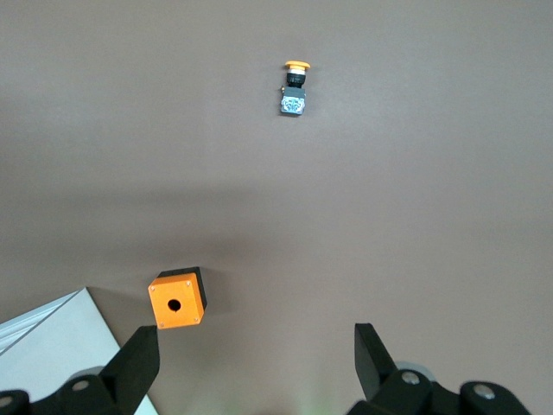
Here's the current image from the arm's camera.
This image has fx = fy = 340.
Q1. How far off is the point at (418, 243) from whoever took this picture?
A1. about 0.588 meters

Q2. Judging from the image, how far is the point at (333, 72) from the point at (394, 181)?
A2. about 0.205 meters

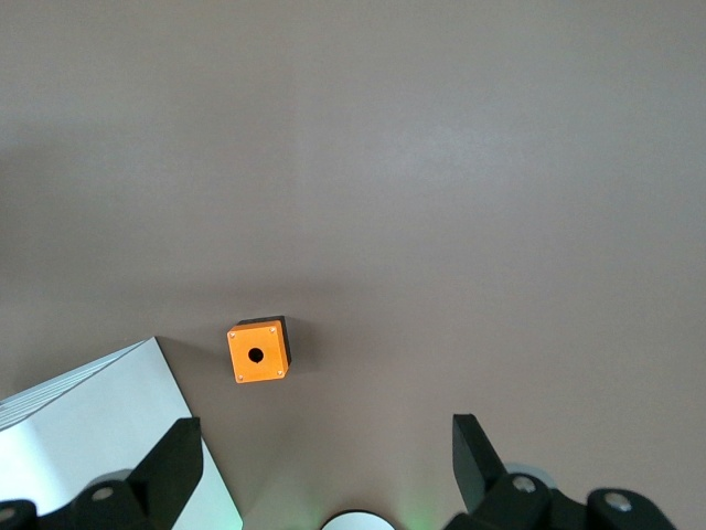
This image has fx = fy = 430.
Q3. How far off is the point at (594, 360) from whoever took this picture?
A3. about 0.652 meters

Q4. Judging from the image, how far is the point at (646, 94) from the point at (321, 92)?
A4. about 0.458 meters

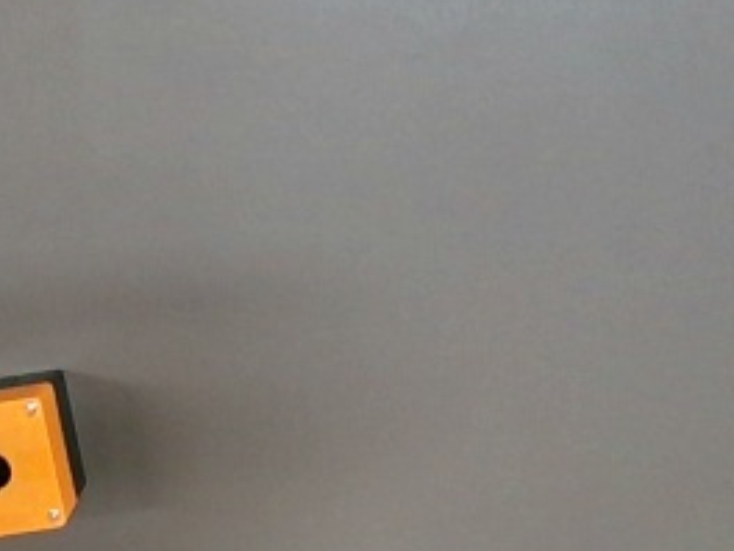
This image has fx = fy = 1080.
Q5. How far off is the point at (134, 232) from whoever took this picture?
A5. about 0.634 meters

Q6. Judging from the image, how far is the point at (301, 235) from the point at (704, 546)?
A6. about 0.316 meters

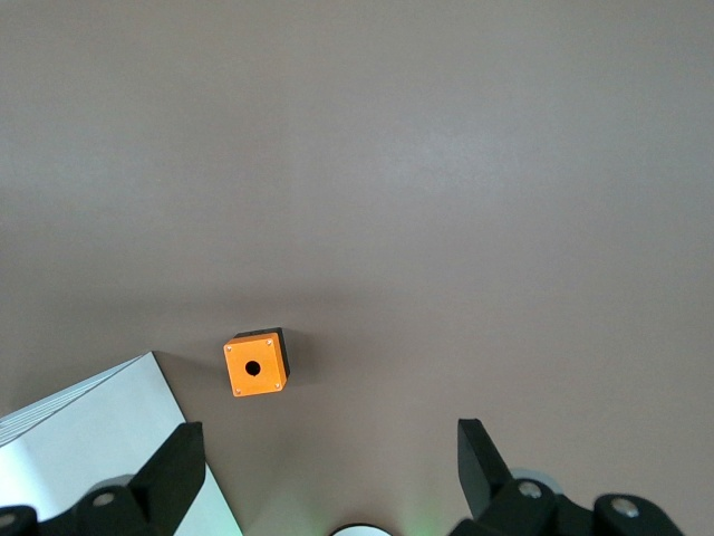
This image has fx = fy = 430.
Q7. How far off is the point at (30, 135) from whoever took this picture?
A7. about 0.632 meters

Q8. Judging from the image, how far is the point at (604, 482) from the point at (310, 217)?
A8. about 0.619 meters

